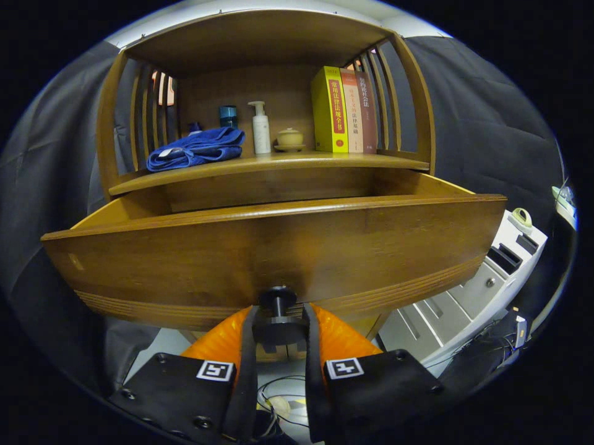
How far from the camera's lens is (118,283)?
0.122 meters

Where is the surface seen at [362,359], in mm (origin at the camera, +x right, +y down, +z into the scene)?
(29, 66, 64)

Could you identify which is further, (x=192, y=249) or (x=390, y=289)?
(x=390, y=289)

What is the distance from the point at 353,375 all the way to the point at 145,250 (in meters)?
0.150

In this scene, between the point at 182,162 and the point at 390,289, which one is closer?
the point at 390,289

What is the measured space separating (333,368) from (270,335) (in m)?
0.057

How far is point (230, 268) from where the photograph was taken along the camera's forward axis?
128 millimetres

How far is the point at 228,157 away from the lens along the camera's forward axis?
41.2cm

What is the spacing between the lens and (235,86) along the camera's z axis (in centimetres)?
50.2

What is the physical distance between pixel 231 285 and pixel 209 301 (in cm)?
3.0

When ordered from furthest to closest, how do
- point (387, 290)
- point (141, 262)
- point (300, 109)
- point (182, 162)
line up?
point (300, 109)
point (182, 162)
point (387, 290)
point (141, 262)

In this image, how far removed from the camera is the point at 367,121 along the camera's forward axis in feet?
1.499

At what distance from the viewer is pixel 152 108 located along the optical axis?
1.137 ft

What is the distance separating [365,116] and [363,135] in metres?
0.066

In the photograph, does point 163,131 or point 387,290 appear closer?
point 387,290

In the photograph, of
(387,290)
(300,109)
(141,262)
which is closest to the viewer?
(141,262)

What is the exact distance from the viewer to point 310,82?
52.1cm

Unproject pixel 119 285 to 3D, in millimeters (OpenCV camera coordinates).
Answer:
(-162, 65, 123)

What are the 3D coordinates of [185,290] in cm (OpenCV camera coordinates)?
(-8.5, 6.0, 13.1)

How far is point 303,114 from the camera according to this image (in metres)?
0.583

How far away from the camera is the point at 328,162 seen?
28.8cm

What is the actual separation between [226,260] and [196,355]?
0.240ft

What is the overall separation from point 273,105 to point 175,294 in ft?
2.165
